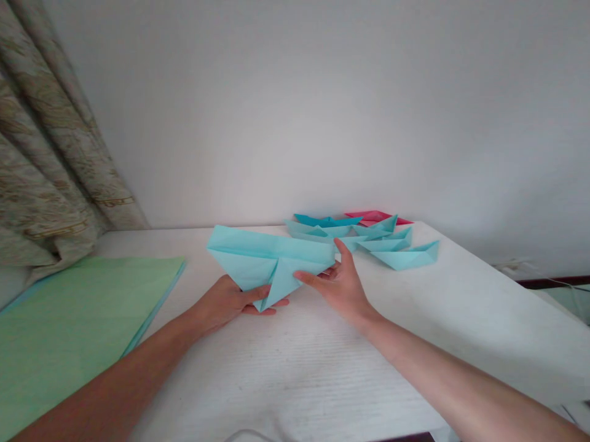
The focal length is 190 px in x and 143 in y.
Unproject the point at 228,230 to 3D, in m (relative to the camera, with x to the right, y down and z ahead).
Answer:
(-0.096, 0.017, 0.271)

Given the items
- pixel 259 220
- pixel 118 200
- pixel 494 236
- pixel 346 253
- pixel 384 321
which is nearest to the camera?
pixel 384 321

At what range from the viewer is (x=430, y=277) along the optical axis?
40.1cm

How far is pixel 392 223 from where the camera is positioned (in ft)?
1.693

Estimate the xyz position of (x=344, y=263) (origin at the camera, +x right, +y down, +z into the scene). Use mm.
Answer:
(77, 88, 309)

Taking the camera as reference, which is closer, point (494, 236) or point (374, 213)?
point (374, 213)

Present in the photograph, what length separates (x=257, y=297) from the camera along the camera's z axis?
10.85 inches

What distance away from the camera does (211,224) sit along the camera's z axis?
672 mm

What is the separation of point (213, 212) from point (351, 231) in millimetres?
471

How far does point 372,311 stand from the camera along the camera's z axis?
0.266 meters

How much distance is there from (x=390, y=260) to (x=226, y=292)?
326 mm

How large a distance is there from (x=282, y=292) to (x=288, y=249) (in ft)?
0.268

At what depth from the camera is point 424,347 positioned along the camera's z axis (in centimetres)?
23.9

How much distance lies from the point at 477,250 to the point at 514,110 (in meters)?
0.807

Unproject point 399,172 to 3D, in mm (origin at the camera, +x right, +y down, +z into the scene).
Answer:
(391, -239, 722)

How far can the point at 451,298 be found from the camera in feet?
1.166

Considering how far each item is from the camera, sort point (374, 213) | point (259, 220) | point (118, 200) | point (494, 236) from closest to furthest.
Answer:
point (118, 200), point (374, 213), point (259, 220), point (494, 236)

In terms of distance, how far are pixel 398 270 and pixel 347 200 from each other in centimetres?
36.5

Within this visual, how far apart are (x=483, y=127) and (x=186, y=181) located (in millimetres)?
1199

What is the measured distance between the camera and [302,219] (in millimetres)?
539

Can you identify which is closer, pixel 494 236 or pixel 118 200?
pixel 118 200

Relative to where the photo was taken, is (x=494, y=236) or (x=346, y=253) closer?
(x=346, y=253)

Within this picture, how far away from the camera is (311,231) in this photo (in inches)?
18.81
